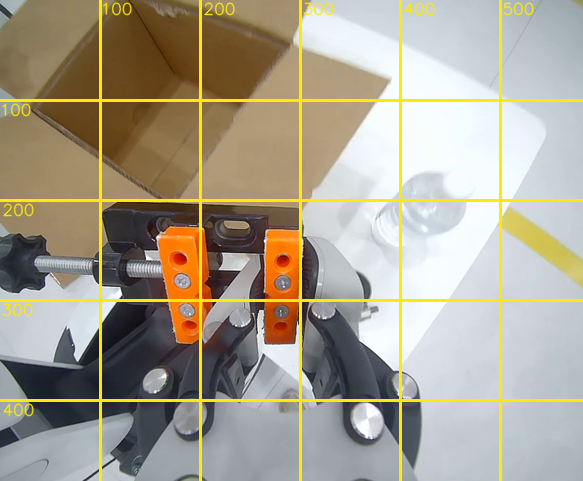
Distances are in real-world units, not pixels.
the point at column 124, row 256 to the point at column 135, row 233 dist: 1.2 cm.
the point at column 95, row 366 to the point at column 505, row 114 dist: 105.2 cm.
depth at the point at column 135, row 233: 11.2 cm.
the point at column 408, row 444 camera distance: 5.8 cm.
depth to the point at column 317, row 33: 44.6 cm.
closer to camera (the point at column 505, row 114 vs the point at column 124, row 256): The point at column 124, row 256.
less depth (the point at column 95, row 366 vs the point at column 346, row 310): The point at column 346, row 310.
